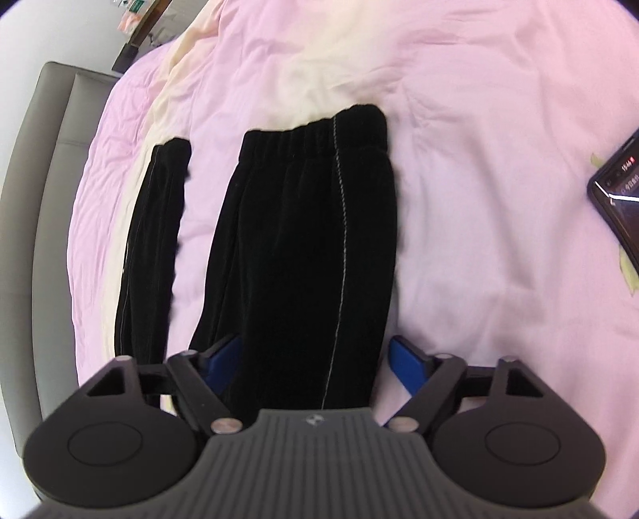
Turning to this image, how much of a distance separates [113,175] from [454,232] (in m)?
0.763

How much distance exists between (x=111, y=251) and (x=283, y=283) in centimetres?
53.8

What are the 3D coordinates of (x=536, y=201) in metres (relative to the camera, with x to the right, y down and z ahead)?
(0.083, -0.025, 0.089)

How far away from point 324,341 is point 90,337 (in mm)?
764

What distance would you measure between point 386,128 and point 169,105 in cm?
43.5

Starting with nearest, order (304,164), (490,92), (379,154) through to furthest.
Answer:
1. (490,92)
2. (379,154)
3. (304,164)

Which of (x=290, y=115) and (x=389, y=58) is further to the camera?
(x=290, y=115)

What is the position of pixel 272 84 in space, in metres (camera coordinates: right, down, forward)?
(-0.037, -0.154, 0.217)

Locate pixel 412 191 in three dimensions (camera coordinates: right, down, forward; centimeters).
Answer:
(4.4, -3.5, 13.0)

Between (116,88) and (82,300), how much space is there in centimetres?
61.7

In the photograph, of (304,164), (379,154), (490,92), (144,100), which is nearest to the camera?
(490,92)

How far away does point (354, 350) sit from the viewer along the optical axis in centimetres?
13.1

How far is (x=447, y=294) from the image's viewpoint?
111mm

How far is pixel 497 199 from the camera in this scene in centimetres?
10.1

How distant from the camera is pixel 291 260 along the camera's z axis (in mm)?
159

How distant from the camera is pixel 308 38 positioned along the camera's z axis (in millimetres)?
196

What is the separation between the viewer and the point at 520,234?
0.304 ft

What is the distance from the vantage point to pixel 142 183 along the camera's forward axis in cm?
40.8

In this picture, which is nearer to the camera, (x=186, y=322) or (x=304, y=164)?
(x=304, y=164)

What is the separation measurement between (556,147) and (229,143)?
25.4 cm

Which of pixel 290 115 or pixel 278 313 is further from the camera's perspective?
pixel 290 115

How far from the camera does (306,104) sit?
184 mm

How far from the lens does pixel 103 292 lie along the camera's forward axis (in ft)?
1.742
